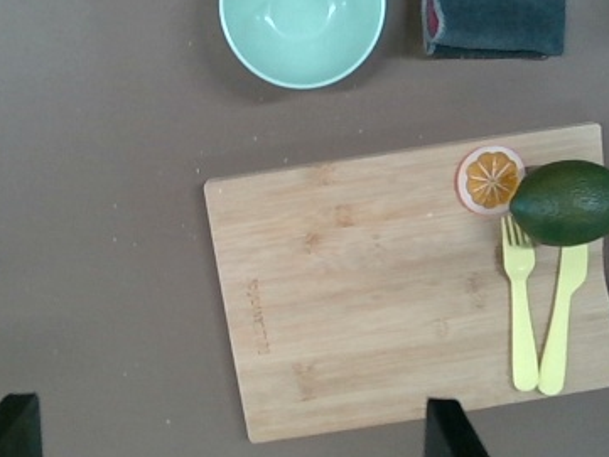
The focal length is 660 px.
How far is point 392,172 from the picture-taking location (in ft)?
1.757

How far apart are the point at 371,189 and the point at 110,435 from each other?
32.3 cm

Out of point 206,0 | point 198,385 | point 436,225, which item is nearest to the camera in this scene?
point 206,0

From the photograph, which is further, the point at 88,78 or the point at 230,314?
the point at 230,314

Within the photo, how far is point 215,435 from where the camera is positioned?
60.2 centimetres

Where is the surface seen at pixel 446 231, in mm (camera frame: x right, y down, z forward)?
(118, 2, 550)

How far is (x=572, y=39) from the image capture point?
52.8 centimetres

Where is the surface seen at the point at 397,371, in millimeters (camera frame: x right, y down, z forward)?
(80, 124, 581)

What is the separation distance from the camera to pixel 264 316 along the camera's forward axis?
1.840 feet

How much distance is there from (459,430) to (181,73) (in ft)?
1.440

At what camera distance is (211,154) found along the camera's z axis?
0.537 meters

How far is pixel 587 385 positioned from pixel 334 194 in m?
0.286

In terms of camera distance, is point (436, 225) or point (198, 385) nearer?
point (436, 225)

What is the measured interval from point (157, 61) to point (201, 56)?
1.41 inches

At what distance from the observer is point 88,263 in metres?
0.555

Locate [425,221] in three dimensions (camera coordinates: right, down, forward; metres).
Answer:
(0.100, -0.006, 0.547)

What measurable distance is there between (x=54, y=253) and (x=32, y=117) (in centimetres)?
11.7

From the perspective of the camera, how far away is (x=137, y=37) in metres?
0.510

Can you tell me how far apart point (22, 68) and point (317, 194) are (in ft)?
0.855

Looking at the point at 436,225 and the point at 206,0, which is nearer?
the point at 206,0

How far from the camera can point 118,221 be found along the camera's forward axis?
1.794 ft

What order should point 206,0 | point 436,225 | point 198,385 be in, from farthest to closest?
point 198,385 > point 436,225 > point 206,0

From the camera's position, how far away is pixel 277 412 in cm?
58.5
